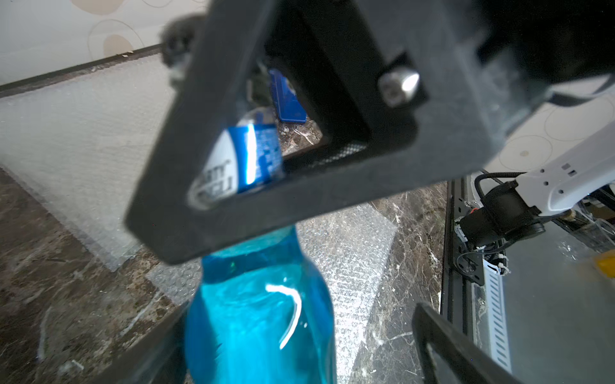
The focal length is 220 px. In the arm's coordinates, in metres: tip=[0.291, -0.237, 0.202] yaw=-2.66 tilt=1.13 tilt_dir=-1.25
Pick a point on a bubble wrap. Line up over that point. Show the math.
Bubble wrap: at (80, 128)
Going straight down, the gripper lands at: (305, 313)
Gap right in the picture ~ -0.269 m
Gap up in the picture ~ 0.226 m
Picture right, in the arm's axes = (cos(yaw), sin(yaw)) = (cos(-2.66), sin(-2.66)) = (-0.886, -0.463)
Picture up, in the arm's axes = (-sin(yaw), cos(yaw)) = (0.463, -0.886)
Move = gap right * picture right + gap up * picture up = -0.269 * (-0.886, -0.463) + 0.226 * (0.463, -0.886) = (0.343, -0.076) m
Target = tip + move = (0.291, -0.237) + (0.343, -0.076) = (0.634, -0.313) m
Distance to move = sqrt(0.343**2 + (-0.076)**2) = 0.351 m
Lined up before the move (within 0.02 m)? 0.351 >= 0.02, so no
